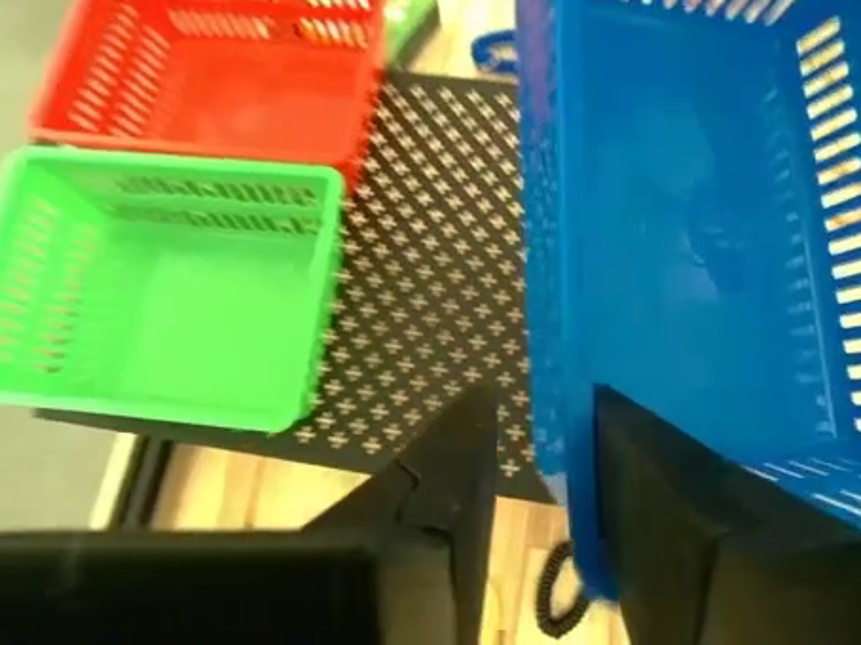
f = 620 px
Is the TCP nearer the green basket @ (137, 310) or the red basket @ (219, 59)? Answer: the green basket
What's the sideways correction so the jaws line up with the blue basket @ (805, 272)? Answer: right: 8.5 centimeters
Please report the distance between the lens and the blue basket @ (805, 272). Answer: 18.4 centimeters
